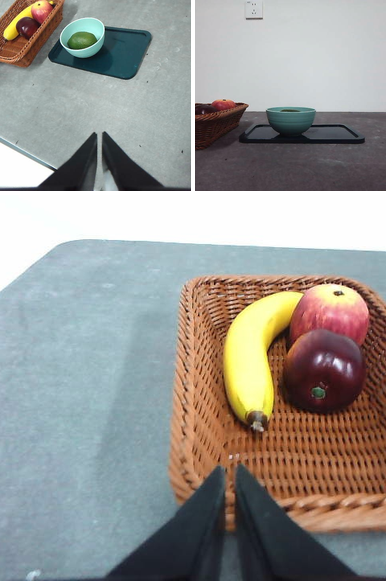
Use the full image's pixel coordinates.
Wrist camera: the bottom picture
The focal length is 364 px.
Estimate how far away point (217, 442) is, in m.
0.251
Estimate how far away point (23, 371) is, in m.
0.342
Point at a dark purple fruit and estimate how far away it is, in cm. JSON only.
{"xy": [323, 369], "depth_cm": 27.0}
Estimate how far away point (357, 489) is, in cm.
24.0
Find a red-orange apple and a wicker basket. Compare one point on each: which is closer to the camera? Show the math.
Red-orange apple: pixel (330, 312), depth ≈ 31.0 cm
Wicker basket: pixel (208, 428), depth ≈ 24.3 cm
Comparison: 24.3 < 31.0
Closer: wicker basket
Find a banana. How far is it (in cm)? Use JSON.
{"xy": [253, 356], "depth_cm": 28.8}
